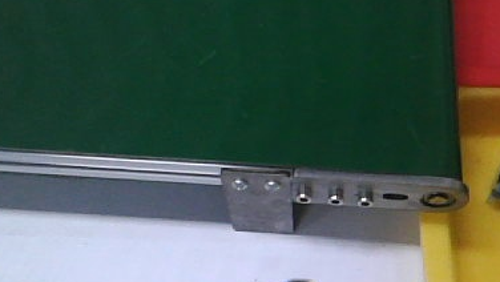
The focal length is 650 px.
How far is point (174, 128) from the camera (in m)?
0.317
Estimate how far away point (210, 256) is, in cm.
36.1
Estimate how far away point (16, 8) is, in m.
0.355
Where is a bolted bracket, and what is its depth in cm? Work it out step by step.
Position in the image: (259, 205)
Endpoints: (226, 200), (290, 200)
Apparent size = 290 − 226 = 64 px
Actual size ≈ 3.3 cm
Distance from the camera = focal length × actual size ÷ apparent size = 650 × 3.3 ÷ 64 = 33.5 cm
